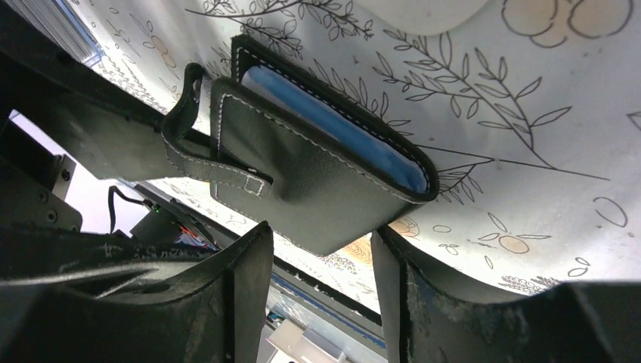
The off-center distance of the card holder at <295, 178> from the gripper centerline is 1.0 cm to the left.
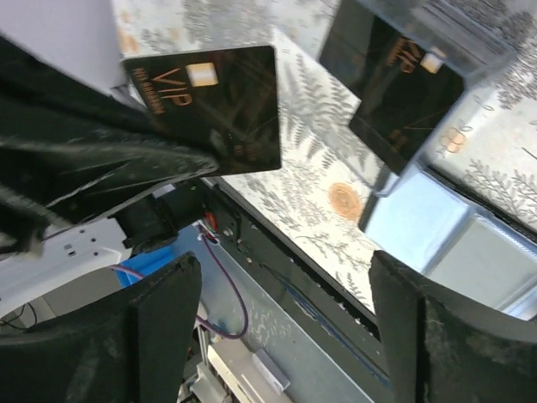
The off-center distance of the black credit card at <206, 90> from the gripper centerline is 3.0 cm to the left.
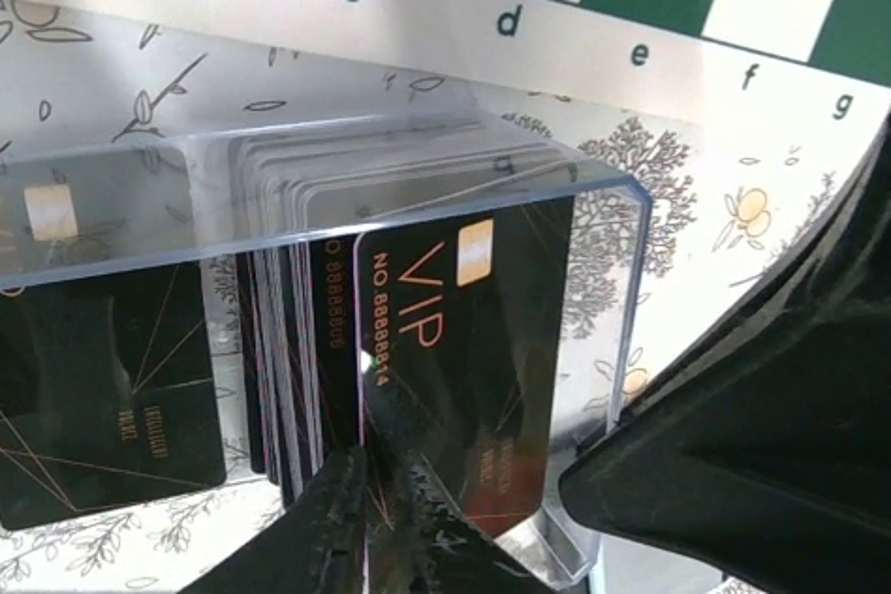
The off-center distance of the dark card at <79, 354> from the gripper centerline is 6.6 cm to the left.
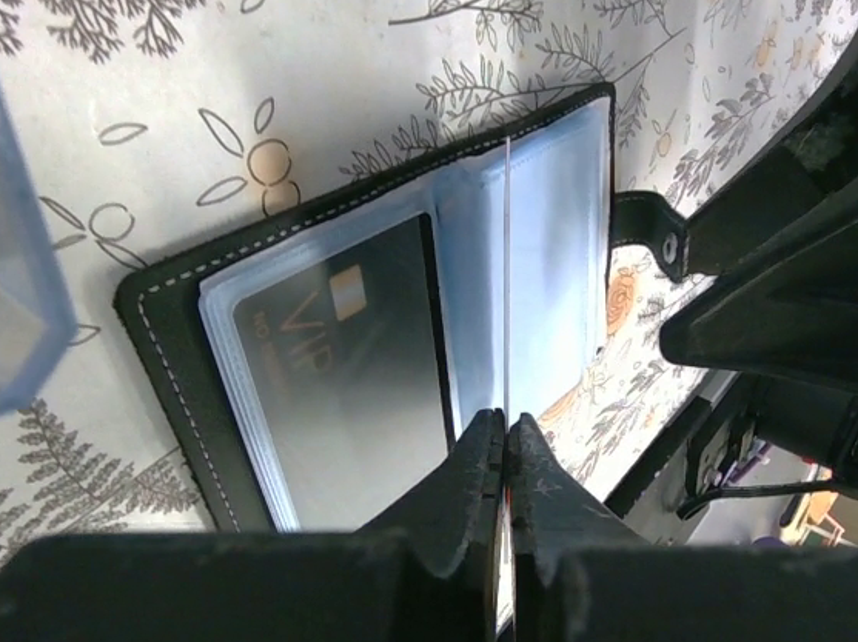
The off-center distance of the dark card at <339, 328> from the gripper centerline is 3.6 cm to the left.
